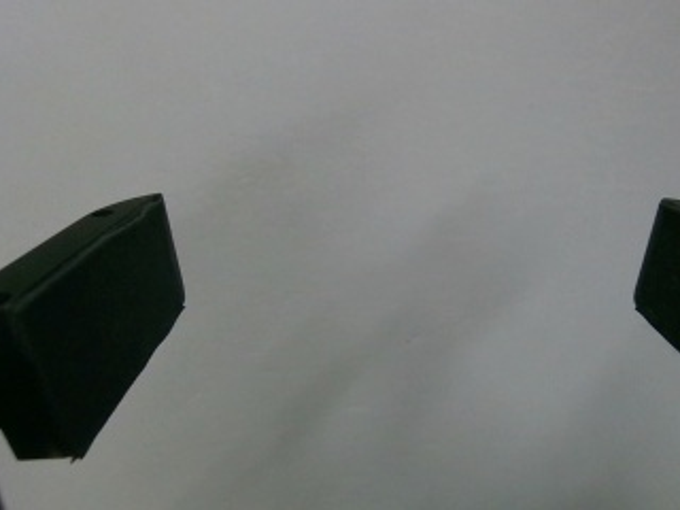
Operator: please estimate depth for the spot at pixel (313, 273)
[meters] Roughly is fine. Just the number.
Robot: 0.18
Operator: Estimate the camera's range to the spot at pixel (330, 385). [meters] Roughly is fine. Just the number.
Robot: 0.17
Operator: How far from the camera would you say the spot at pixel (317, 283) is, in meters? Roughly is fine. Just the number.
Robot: 0.18
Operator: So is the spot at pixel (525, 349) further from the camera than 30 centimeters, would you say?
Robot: No.
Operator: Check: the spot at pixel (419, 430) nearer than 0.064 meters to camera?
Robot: No.
